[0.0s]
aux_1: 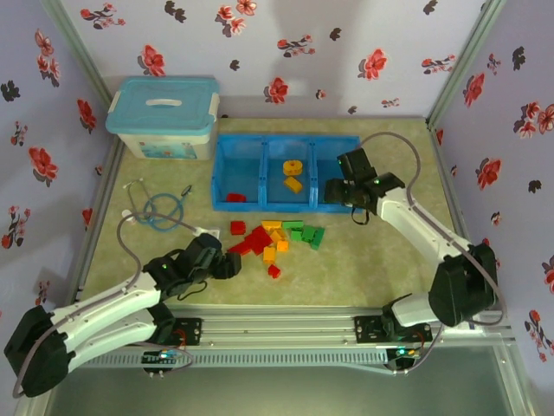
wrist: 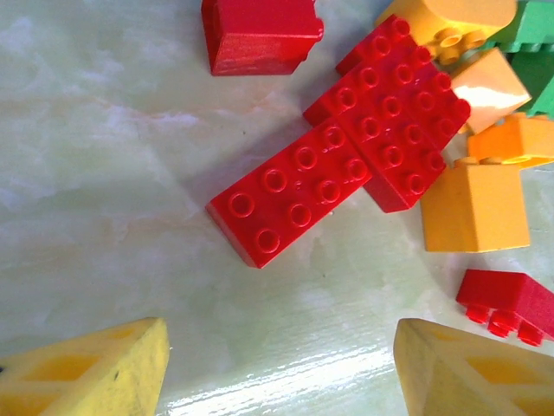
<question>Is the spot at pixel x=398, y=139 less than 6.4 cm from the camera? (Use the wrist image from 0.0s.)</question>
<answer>no</answer>
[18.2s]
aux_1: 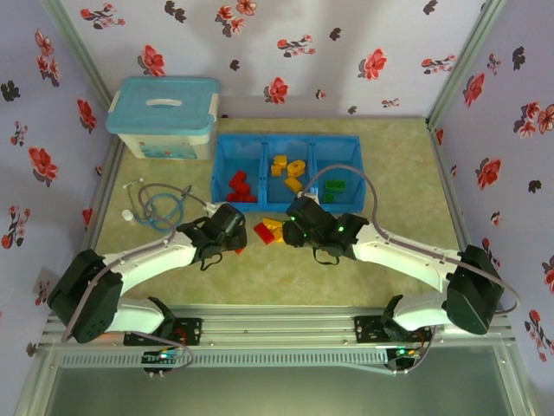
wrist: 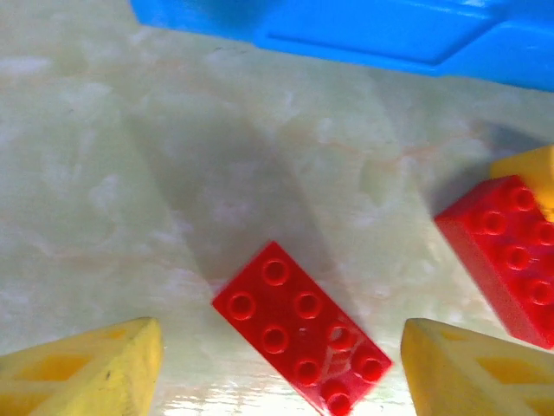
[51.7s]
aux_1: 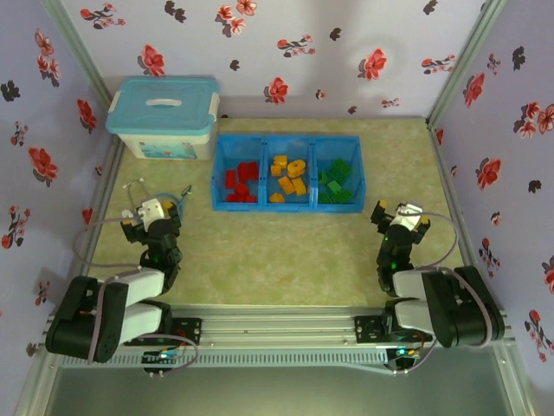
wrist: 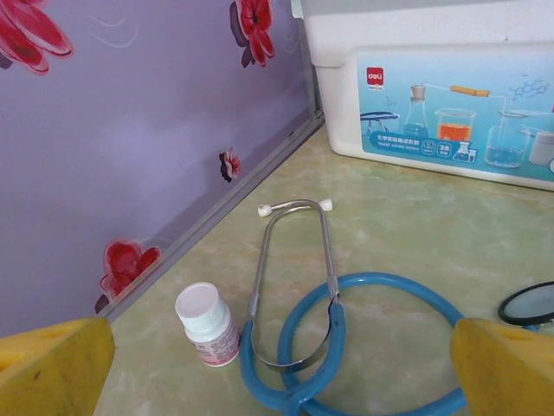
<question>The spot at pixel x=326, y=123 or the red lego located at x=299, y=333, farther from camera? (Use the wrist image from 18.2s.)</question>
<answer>the spot at pixel x=326, y=123</answer>
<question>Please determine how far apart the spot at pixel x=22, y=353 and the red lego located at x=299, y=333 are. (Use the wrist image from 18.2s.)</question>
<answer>about 7.9 cm</answer>
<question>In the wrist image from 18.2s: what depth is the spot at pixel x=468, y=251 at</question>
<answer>about 13.8 cm</answer>
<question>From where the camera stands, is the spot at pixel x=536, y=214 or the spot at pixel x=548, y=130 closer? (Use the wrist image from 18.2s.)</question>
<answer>the spot at pixel x=536, y=214</answer>
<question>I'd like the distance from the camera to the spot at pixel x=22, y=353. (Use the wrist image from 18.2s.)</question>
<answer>about 7.0 cm</answer>
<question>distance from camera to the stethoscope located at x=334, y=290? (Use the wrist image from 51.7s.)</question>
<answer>about 21.7 cm</answer>
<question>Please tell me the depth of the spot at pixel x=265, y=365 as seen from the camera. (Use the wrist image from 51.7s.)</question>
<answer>about 20.2 cm</answer>
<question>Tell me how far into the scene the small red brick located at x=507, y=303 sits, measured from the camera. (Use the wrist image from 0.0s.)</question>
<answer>about 15.2 cm</answer>
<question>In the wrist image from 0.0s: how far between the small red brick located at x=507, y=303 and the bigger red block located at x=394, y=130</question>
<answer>about 9.3 cm</answer>
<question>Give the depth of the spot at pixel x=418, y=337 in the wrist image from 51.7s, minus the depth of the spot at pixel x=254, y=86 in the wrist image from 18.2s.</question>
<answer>6.0 cm</answer>
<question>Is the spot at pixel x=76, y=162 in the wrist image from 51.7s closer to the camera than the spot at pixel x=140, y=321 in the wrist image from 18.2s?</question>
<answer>no</answer>
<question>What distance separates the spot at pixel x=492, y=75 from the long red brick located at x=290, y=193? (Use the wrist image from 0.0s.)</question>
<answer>about 12.4 cm</answer>
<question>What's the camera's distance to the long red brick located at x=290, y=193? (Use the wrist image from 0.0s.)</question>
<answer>about 13.2 cm</answer>
